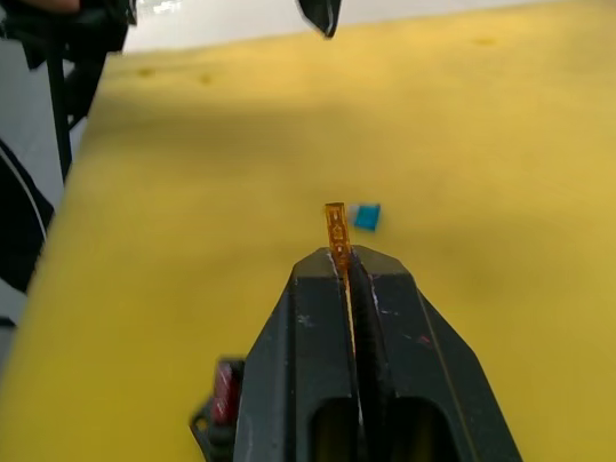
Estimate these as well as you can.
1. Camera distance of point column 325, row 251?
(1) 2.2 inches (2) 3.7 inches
(2) 3.7 inches
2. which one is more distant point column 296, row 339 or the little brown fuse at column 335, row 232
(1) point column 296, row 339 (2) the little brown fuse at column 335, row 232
(2) the little brown fuse at column 335, row 232
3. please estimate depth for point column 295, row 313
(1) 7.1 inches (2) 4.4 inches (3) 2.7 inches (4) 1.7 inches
(3) 2.7 inches
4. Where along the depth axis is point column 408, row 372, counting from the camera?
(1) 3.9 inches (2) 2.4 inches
(2) 2.4 inches
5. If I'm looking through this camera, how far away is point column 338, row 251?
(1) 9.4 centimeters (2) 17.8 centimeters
(1) 9.4 centimeters
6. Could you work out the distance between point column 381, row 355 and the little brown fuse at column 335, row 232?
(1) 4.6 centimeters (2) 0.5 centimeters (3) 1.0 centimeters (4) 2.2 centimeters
(1) 4.6 centimeters
